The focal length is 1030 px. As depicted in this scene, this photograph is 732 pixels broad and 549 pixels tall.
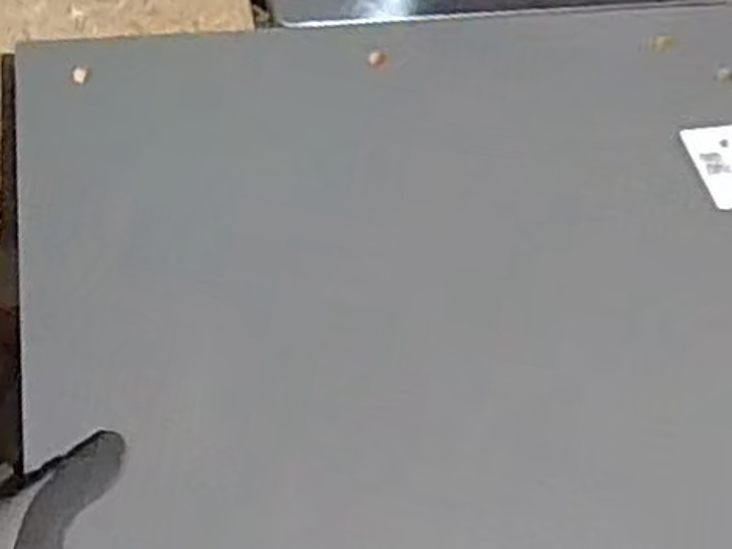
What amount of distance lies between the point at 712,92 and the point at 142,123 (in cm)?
36.5

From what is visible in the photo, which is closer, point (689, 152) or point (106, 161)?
point (106, 161)

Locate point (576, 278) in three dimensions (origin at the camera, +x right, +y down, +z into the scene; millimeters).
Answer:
(127, 1, 691)

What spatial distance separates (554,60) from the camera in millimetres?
723

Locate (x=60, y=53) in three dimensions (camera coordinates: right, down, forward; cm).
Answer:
(-20.0, -14.6, 64.6)

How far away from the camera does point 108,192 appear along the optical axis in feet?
2.017

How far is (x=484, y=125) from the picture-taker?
2.324 feet

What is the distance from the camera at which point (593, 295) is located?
68.7cm

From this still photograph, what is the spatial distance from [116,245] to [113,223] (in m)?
0.014

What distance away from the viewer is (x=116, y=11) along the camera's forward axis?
0.693 metres

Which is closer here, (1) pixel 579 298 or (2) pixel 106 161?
(2) pixel 106 161

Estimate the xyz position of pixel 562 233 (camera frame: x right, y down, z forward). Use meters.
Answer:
(0.120, -0.028, 0.696)

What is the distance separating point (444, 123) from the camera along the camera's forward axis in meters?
0.708

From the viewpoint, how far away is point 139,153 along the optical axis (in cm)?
63.1

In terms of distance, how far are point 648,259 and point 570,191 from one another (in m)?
0.062

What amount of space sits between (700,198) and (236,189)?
11.11 inches

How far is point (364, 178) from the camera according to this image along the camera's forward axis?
69.3 centimetres

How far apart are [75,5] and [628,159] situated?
380 mm

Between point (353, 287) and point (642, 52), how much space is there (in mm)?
249

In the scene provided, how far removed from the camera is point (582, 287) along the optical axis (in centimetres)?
69.0
